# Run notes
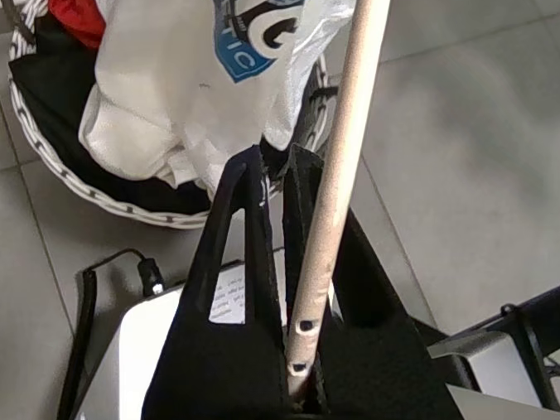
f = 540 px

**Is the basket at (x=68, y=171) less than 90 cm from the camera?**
Yes.

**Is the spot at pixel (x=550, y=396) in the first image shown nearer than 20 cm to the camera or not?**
No.

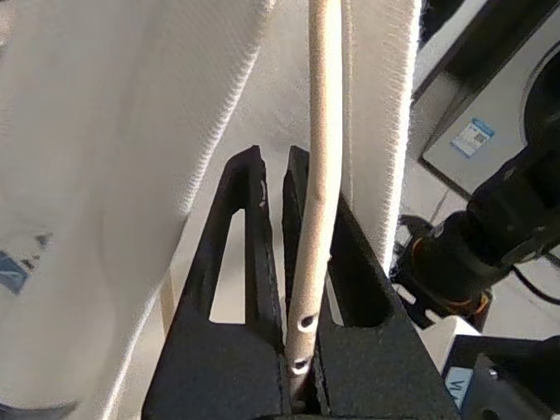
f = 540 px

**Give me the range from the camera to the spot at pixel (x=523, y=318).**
The spot at pixel (x=523, y=318) is at a depth of 151 cm.

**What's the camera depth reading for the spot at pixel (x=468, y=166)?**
The spot at pixel (x=468, y=166) lies at roughly 164 cm from the camera.

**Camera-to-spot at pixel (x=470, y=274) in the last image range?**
The z-distance from the camera to the spot at pixel (x=470, y=274) in the last image is 57 cm.

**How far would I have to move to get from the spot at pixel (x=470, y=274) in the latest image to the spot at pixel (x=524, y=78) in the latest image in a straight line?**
The segment joining the spot at pixel (x=470, y=274) in the latest image and the spot at pixel (x=524, y=78) in the latest image has a length of 102 cm.

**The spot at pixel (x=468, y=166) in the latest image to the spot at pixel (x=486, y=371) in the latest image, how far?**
The distance of the spot at pixel (x=468, y=166) in the latest image from the spot at pixel (x=486, y=371) in the latest image is about 146 cm.

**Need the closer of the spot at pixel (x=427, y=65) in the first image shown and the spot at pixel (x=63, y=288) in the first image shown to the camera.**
Of the two, the spot at pixel (x=427, y=65) in the first image shown and the spot at pixel (x=63, y=288) in the first image shown, the one nearest the camera is the spot at pixel (x=63, y=288) in the first image shown.

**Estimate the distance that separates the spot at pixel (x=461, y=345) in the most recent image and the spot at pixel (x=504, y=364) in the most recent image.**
Taking depth into account, the spot at pixel (x=461, y=345) in the most recent image and the spot at pixel (x=504, y=364) in the most recent image are 2 cm apart.

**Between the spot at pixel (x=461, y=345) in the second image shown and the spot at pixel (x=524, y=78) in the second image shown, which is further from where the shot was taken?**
Of the spot at pixel (x=524, y=78) in the second image shown and the spot at pixel (x=461, y=345) in the second image shown, the more remote from the camera is the spot at pixel (x=524, y=78) in the second image shown.

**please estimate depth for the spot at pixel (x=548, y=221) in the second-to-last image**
From the lens, the spot at pixel (x=548, y=221) in the second-to-last image is about 121 cm away.

